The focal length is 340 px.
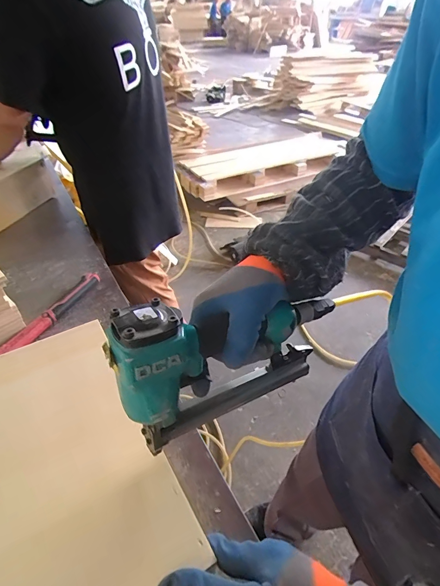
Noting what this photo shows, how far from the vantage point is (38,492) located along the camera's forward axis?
335mm

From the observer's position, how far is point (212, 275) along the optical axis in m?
2.03

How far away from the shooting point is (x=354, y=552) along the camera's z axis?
3.326 ft

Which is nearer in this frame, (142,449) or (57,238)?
(142,449)

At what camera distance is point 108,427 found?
0.38 metres

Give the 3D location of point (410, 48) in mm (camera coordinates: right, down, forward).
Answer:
(154, -199, 272)

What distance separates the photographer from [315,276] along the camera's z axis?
1.182ft

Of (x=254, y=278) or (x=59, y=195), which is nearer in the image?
(x=254, y=278)

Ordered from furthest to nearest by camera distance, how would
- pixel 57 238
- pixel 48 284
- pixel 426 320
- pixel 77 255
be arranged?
1. pixel 57 238
2. pixel 77 255
3. pixel 48 284
4. pixel 426 320

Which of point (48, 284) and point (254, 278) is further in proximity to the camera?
point (48, 284)

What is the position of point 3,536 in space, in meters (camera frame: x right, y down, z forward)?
(-0.197, 0.222, 0.306)

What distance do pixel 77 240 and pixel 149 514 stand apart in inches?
34.58

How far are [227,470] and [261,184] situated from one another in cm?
227.2

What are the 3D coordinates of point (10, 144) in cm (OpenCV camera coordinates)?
(-59.8, -42.3, 95.7)

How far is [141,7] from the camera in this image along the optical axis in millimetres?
870

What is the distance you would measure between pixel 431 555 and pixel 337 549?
803 mm

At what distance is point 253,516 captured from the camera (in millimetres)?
1089

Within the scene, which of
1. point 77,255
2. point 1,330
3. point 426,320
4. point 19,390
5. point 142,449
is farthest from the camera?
point 77,255

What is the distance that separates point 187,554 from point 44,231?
0.97 meters

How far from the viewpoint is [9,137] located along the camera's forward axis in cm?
92.6

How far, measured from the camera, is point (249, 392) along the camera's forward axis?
38.5 cm

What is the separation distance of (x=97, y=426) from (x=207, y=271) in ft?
5.47

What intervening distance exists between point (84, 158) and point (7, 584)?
1015mm
